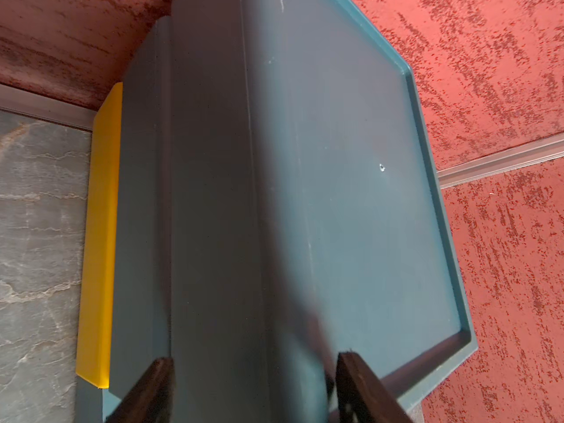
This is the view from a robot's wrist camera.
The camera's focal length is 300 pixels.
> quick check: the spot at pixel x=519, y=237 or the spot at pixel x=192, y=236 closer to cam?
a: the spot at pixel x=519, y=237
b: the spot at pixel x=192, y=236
b
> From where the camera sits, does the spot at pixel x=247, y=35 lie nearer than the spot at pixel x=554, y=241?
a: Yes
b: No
a
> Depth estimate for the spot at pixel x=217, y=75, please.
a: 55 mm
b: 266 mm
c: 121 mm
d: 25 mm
c
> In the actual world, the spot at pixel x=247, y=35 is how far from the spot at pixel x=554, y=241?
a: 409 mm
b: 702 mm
b
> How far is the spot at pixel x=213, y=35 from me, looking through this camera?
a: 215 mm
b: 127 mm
b
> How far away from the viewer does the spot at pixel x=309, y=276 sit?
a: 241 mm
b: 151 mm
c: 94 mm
c
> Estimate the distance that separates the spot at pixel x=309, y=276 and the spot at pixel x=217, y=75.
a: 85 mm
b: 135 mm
a
